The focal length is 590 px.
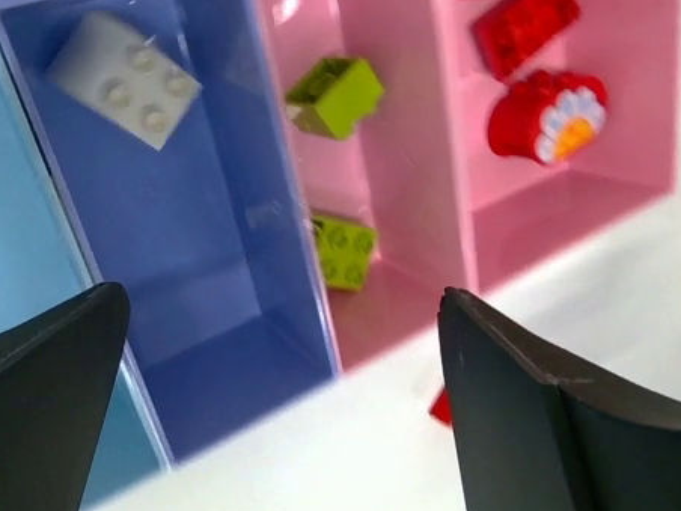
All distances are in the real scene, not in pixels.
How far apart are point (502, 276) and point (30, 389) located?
23.1 centimetres

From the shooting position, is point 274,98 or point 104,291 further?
point 274,98

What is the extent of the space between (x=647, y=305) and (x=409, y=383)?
246 millimetres

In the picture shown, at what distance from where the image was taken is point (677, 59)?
0.304m

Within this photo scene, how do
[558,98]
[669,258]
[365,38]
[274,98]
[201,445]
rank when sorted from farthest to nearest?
[669,258]
[558,98]
[365,38]
[201,445]
[274,98]

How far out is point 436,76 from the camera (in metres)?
0.234

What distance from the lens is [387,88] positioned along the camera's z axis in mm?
263

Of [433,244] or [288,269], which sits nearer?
[288,269]

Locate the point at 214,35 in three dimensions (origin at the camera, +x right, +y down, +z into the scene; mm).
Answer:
(-46, -81, 211)

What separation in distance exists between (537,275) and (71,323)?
1.164ft

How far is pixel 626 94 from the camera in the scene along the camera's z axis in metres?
0.334

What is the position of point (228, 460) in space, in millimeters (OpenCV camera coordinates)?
(-61, 111, 321)

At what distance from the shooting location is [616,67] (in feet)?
1.086

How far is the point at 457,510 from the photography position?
1.477 ft

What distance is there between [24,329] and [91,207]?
14.5 cm

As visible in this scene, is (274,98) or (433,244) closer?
(274,98)

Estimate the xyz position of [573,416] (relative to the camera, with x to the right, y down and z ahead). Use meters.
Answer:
(0.030, 0.021, 0.079)

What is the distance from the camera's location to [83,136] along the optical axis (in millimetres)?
228

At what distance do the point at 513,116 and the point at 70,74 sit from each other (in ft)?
0.744

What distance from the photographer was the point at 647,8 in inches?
12.01

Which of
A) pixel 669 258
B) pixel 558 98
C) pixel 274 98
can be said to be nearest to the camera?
pixel 274 98

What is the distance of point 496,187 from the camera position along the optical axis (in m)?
0.360

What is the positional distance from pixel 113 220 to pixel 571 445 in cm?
21.1
